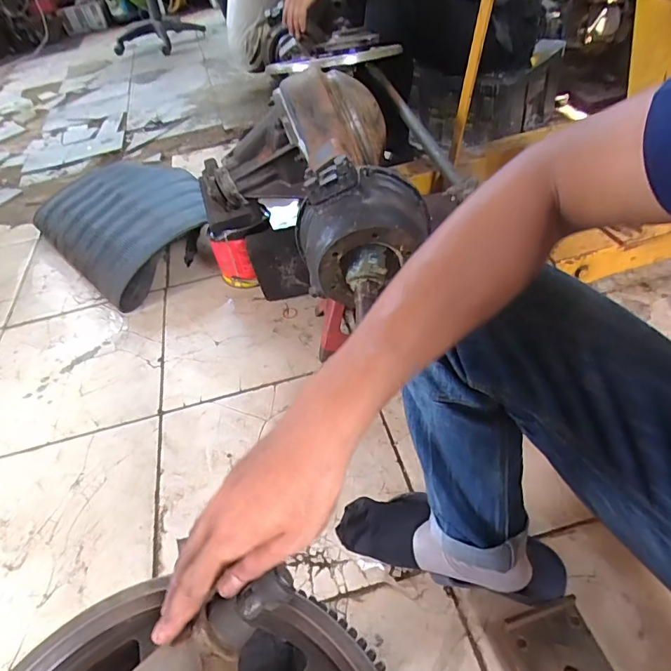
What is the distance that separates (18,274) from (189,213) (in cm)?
53.2

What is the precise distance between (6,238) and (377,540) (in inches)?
53.73

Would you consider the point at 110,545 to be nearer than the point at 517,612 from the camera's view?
No

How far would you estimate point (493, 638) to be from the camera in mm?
586

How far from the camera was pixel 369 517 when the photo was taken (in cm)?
64.3

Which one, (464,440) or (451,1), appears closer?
(464,440)

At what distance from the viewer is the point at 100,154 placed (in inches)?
66.84

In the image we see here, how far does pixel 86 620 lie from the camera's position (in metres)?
0.333

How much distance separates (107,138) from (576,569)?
1946 mm

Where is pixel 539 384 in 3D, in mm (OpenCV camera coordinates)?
(160, 39, 363)

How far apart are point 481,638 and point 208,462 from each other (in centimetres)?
48.4

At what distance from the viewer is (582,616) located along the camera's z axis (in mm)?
575

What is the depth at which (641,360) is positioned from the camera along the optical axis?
0.363m

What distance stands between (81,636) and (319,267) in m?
0.447

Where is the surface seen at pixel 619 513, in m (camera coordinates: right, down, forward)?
(0.233, 0.146, 0.379)

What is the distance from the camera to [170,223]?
109.0 cm

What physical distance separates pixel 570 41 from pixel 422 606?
4.825 ft

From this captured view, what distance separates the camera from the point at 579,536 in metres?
0.649

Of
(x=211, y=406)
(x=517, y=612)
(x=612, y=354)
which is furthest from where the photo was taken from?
(x=211, y=406)

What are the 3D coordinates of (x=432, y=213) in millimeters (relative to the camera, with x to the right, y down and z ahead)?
(211, -264, 1003)

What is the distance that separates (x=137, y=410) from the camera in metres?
0.890

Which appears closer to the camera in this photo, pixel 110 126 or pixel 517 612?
pixel 517 612

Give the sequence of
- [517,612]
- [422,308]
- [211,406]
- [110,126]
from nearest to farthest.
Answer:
[422,308] < [517,612] < [211,406] < [110,126]
